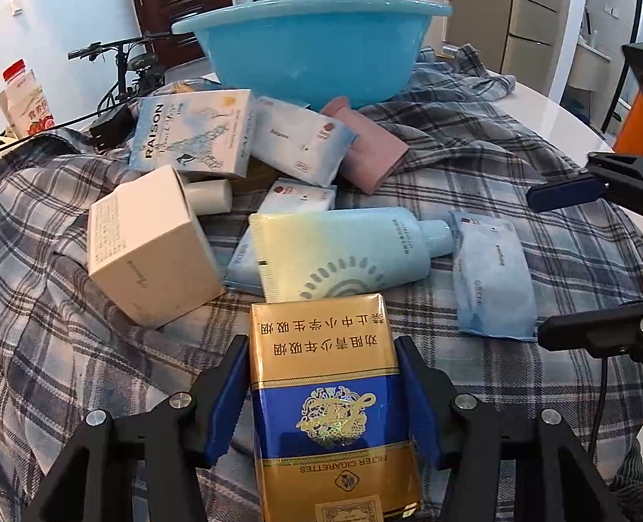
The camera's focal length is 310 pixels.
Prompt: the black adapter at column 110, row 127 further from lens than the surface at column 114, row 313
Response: Yes

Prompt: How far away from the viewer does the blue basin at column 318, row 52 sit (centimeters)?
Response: 20.3cm

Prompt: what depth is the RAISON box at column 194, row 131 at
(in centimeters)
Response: 16.8cm

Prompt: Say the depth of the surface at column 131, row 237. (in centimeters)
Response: 11.6cm

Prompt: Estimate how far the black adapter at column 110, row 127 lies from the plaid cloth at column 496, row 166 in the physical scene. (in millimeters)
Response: 426mm

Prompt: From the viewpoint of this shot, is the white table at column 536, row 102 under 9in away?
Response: No

